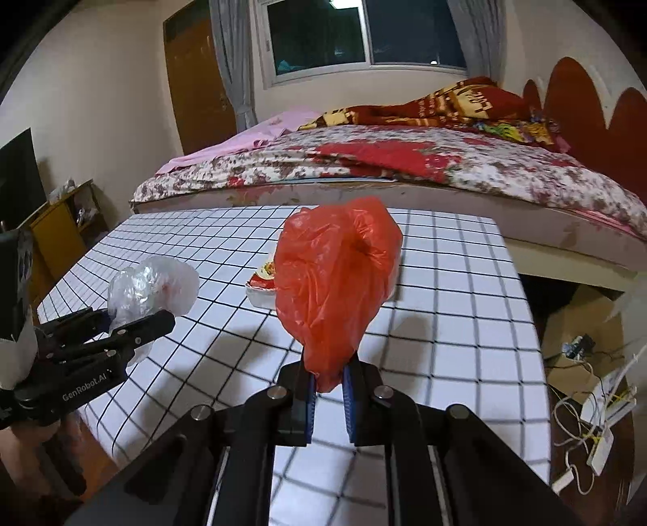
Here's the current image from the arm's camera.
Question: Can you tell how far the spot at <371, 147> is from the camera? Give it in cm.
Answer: 52.2

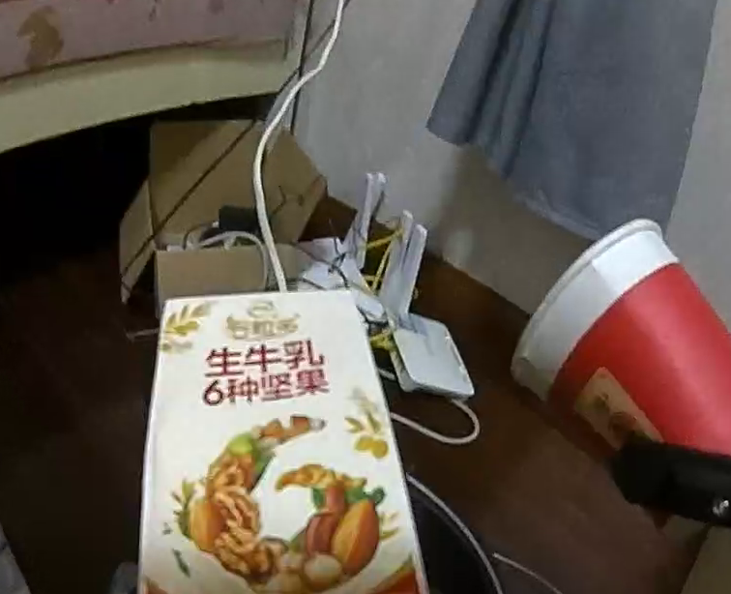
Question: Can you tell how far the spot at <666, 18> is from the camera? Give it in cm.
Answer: 46.8

